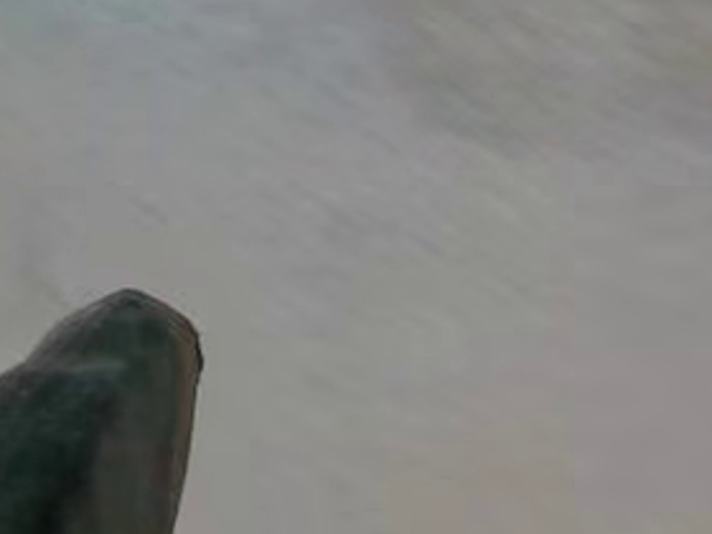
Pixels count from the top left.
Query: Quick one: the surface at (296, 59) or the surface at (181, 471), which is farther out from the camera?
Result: surface at (296, 59)
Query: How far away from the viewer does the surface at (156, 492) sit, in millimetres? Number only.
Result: 85
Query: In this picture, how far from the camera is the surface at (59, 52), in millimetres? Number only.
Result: 180
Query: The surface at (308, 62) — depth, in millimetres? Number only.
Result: 160
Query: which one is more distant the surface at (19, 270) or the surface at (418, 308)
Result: surface at (19, 270)
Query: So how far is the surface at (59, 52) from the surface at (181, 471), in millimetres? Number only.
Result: 105
